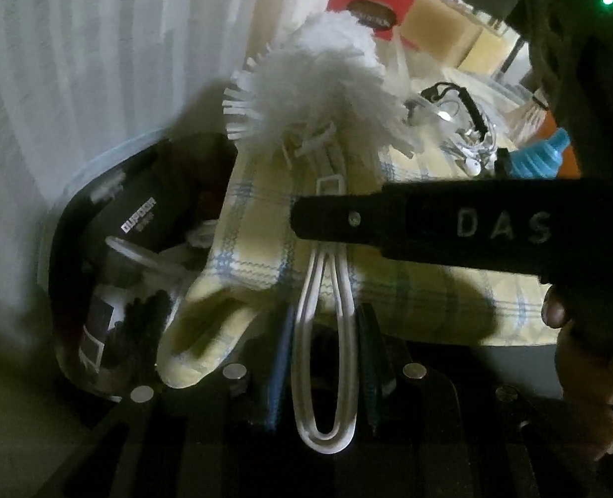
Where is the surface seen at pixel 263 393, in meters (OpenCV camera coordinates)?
(-0.012, 0.038, 0.074)

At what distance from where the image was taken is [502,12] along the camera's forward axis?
546 millimetres

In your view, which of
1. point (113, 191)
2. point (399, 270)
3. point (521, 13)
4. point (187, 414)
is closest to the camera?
point (187, 414)

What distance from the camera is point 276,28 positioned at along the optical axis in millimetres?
347

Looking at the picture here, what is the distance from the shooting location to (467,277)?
0.519 ft

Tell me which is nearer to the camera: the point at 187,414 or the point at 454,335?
the point at 187,414

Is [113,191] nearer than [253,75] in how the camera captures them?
No

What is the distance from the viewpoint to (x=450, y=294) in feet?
0.485

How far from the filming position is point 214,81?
16.05 inches

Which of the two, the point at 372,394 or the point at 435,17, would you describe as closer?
the point at 372,394

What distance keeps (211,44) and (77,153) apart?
0.232 meters

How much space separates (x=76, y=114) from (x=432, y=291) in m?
0.396

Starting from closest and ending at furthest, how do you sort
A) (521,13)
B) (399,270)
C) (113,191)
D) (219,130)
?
1. (399,270)
2. (113,191)
3. (219,130)
4. (521,13)

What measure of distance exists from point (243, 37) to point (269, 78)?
0.316 metres

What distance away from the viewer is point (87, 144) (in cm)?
30.4

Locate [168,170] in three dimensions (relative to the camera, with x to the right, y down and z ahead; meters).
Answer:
(-0.202, -0.112, 0.408)

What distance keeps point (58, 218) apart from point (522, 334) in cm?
46.8

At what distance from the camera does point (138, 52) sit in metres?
0.277

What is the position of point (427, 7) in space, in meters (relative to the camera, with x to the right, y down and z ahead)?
(0.116, -0.238, 0.217)

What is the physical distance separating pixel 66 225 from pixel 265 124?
31.1cm

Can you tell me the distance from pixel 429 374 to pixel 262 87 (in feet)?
0.489

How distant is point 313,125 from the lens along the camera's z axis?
0.481ft

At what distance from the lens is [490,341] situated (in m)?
0.158
